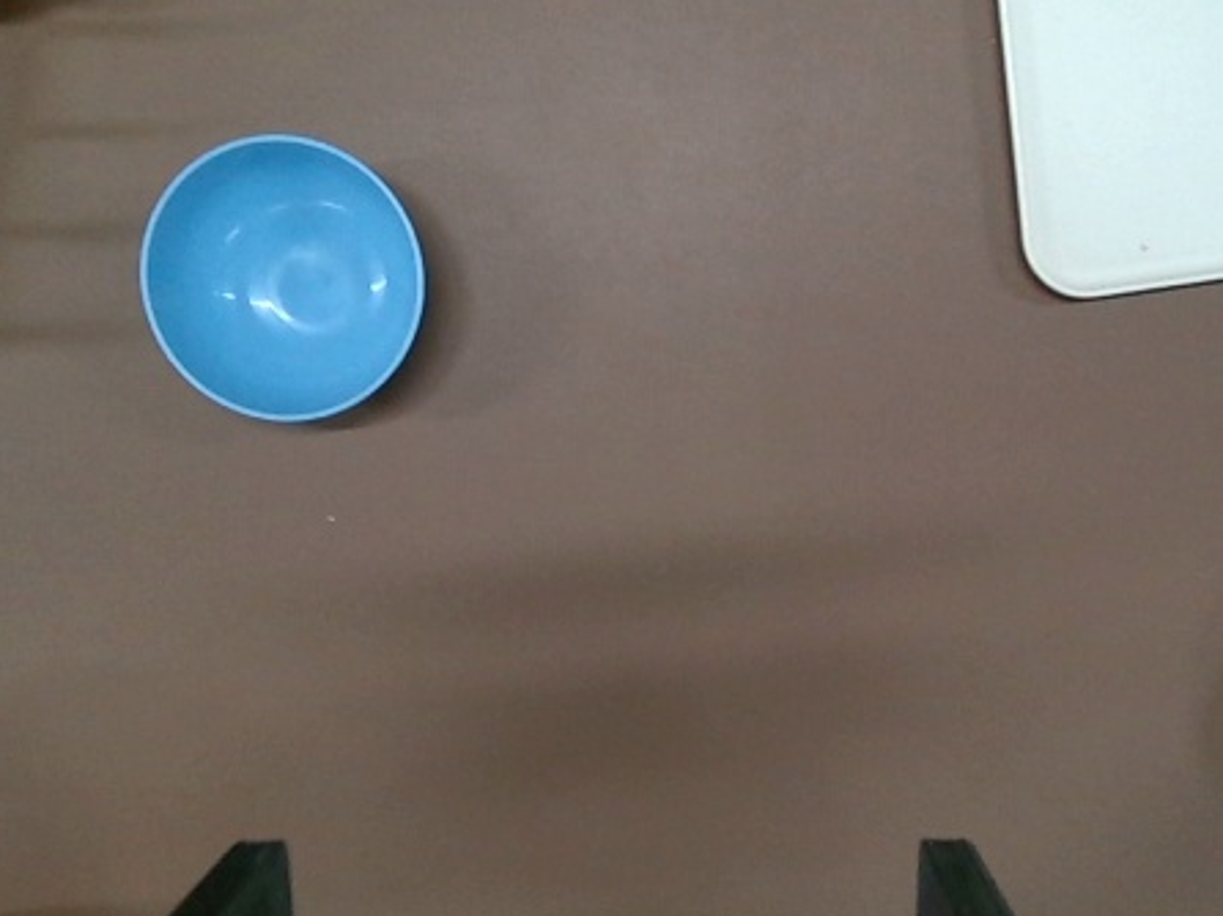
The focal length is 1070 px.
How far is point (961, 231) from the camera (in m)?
0.558
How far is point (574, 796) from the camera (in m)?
0.591
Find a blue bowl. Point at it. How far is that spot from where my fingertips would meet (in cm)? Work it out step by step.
Where the fingertips would meet: pixel (608, 863), depth ≈ 16.4 cm
Blue bowl: pixel (278, 250), depth ≈ 54.6 cm
Forward = object depth − fingertip depth = 54.6 − 16.4 = 38.2 cm
Right of the fingertips ≈ -19.4 cm
Down from the fingertips ≈ -17.1 cm
Straight-line distance = √(forward² + right² + down²) = √(38.2² + (-19.4)² + (-17.1)²) = 46.1 cm
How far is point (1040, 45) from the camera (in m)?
0.546
